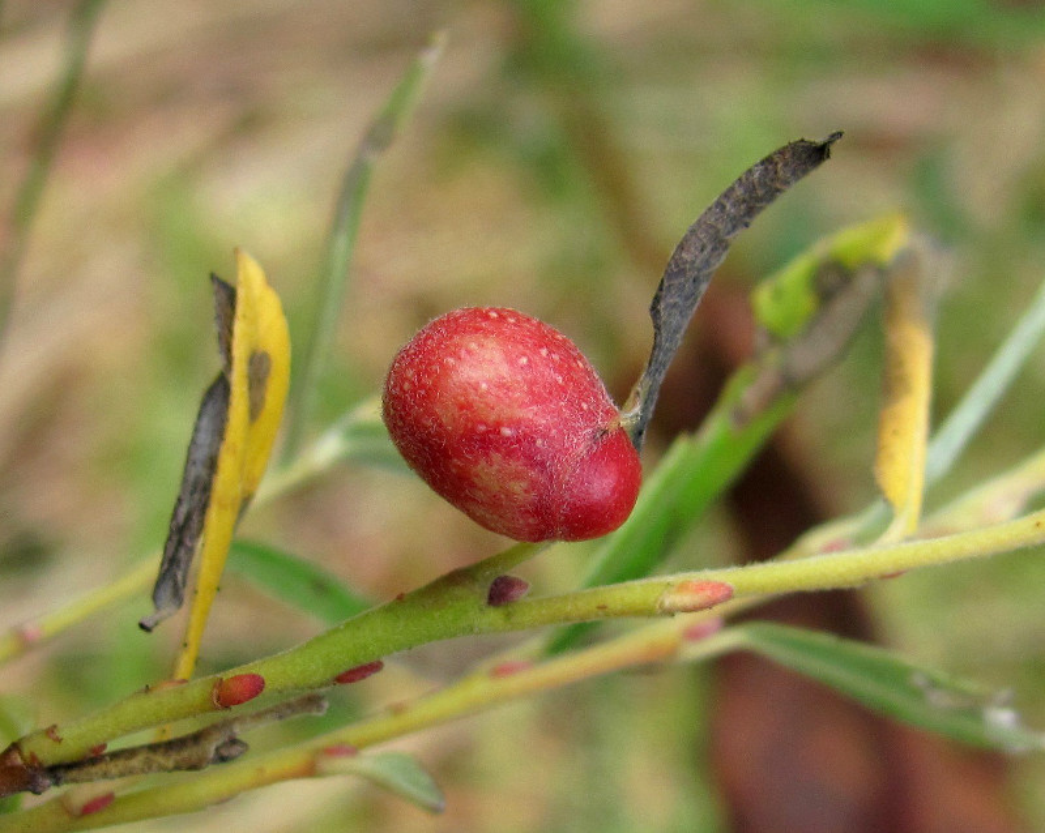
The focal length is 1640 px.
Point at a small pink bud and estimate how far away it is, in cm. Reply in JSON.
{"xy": [694, 596], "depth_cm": 5.6}
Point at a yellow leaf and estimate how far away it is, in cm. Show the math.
Position in the image: (241, 434)
Endpoints: (186, 676), (260, 269)
Apparent size = sqrt((260 - 186)**2 + (676 - 269)**2) = 414 px
Actual size ~ 1.5 cm
Distance = focal length * actual size / apparent size = 1640 * 1.5 / 414 = 5.9 cm
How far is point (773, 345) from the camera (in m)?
0.085
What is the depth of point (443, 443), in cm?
5.4
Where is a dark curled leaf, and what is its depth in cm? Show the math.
Position in the image: (708, 260)
Endpoints: (630, 430), (800, 140)
Apparent size = sqrt((800 - 630)**2 + (430 - 140)**2) = 336 px
Actual size ~ 1.1 cm
Distance = focal length * actual size / apparent size = 1640 * 1.1 / 336 = 5.4 cm
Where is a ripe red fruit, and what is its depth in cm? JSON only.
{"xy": [511, 426], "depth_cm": 5.3}
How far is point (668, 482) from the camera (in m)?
0.080
